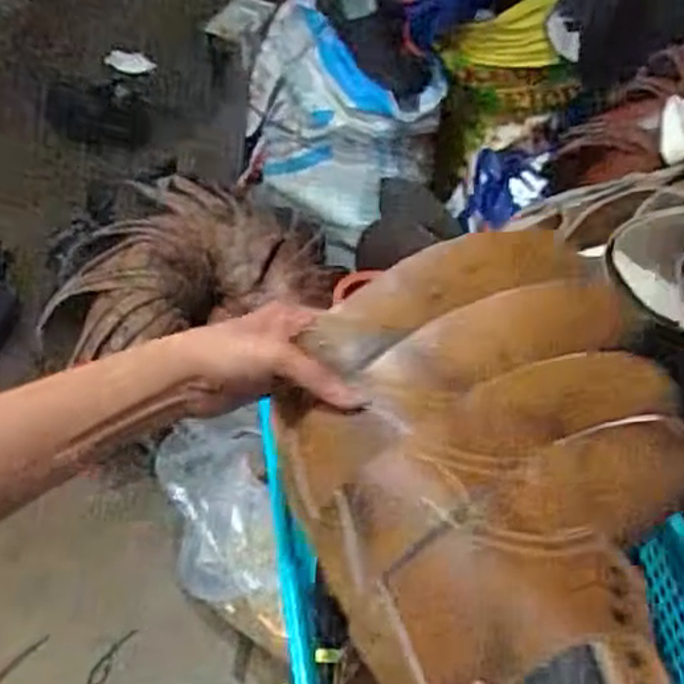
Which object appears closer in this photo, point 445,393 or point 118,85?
point 445,393

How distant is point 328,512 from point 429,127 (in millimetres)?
1161

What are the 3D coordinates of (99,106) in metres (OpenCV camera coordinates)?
(-0.628, -0.617, 2.380)

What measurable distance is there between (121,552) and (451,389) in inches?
41.58

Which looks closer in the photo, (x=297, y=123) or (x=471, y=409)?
(x=471, y=409)

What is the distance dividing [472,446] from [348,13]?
1.23 m

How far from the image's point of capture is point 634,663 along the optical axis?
46.7cm

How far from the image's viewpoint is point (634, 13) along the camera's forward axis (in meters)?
1.34

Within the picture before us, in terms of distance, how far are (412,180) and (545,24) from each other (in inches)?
14.77

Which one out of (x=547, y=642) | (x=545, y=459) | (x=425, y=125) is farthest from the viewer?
(x=425, y=125)

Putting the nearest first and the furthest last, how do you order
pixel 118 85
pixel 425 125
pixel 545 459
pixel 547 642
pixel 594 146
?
pixel 547 642 < pixel 545 459 < pixel 594 146 < pixel 425 125 < pixel 118 85

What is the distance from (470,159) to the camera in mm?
1612

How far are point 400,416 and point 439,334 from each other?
64mm

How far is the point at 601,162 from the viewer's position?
141.4 cm

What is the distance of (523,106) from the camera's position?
1544 mm

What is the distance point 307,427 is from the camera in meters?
0.58

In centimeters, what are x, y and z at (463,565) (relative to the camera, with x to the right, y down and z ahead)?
(6.6, 12.0, 48.5)

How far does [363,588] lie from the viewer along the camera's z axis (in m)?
0.50

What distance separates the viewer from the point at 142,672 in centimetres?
139.9

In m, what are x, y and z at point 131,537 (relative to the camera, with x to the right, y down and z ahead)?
(-0.335, 0.314, 1.502)

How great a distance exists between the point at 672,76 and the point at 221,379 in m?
1.13

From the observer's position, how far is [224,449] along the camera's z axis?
1.35 meters

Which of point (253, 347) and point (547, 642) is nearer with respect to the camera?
point (547, 642)
